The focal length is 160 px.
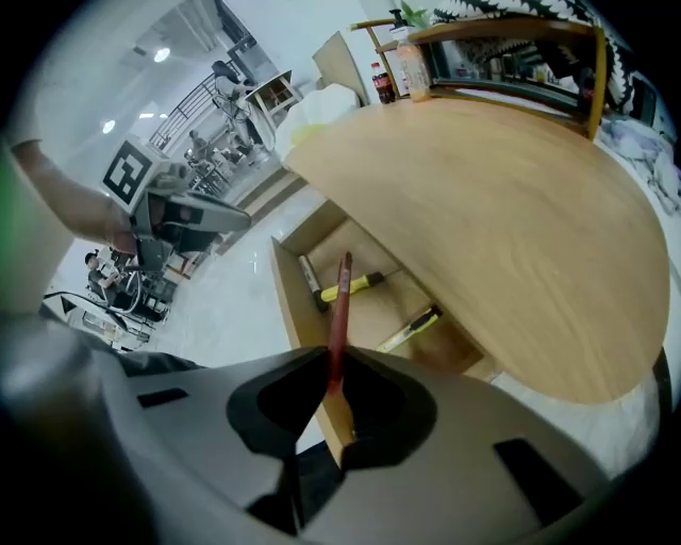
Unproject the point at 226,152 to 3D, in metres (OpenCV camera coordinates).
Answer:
(-2.256, -2.395, 2.427)

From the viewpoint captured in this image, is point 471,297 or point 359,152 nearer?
point 471,297

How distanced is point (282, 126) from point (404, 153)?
1765 mm

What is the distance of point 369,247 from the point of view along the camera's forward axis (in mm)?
285

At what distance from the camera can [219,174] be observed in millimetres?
2639

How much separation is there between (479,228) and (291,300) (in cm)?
23.1

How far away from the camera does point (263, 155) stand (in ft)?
7.149

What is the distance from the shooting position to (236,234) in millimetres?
1464

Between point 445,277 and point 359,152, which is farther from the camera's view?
point 359,152

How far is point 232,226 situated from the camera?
0.598 feet

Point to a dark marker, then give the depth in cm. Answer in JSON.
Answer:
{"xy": [309, 279], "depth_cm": 31.0}

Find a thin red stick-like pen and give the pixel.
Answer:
(337, 309)

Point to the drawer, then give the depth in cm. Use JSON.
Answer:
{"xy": [374, 311], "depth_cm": 23.2}

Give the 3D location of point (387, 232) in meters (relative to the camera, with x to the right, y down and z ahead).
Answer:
(0.048, -0.037, 0.148)

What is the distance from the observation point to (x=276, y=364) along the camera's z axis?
0.251ft

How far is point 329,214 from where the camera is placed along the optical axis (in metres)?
0.323

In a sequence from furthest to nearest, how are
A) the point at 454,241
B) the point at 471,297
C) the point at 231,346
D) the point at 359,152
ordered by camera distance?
the point at 231,346, the point at 359,152, the point at 454,241, the point at 471,297

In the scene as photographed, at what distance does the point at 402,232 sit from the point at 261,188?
6.162 feet

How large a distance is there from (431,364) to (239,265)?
140.5cm

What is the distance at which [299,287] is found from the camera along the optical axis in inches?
10.67
